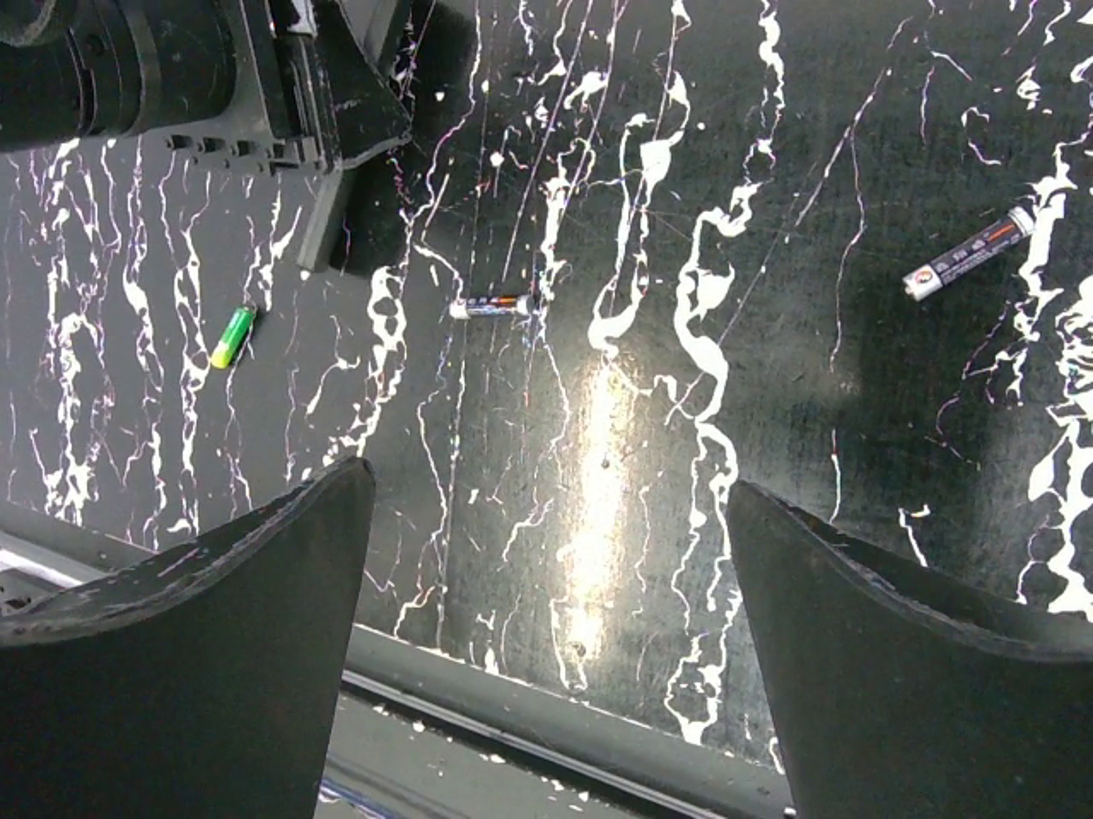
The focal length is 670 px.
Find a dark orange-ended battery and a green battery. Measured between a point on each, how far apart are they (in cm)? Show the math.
Dark orange-ended battery: pixel (492, 306), depth ≈ 31.8 cm
Green battery: pixel (233, 335), depth ≈ 39.8 cm
Offset in the image plane ≈ 16.3 cm
Depth offset = 39.8 - 31.8 = 8.0 cm
Distance = √(offset in the image plane² + depth offset²) = √(16.3² + 8.0²) = 18.2 cm
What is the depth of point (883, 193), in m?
0.25
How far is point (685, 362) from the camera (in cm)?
28.8
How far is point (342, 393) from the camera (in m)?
0.38
